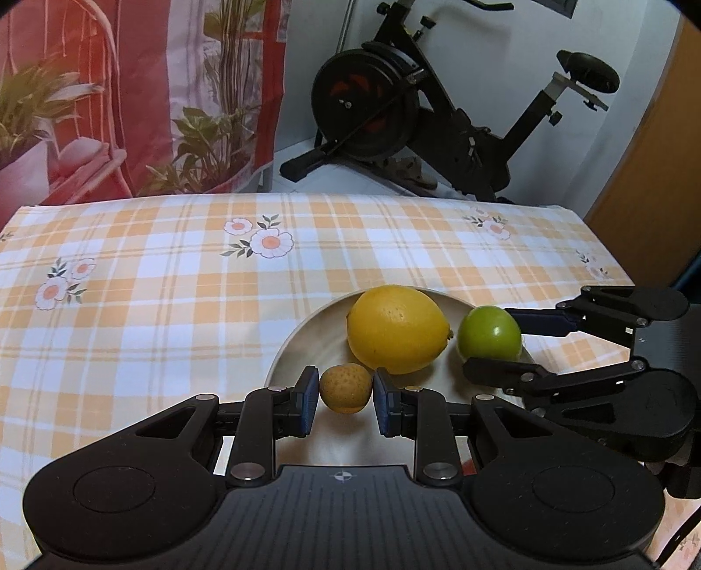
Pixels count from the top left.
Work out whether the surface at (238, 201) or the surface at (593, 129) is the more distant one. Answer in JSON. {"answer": "surface at (593, 129)"}
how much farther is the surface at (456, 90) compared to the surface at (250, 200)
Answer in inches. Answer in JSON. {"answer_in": 31}
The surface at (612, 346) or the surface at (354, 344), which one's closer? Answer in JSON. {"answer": "surface at (354, 344)"}
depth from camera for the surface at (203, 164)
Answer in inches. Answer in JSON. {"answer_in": 26}
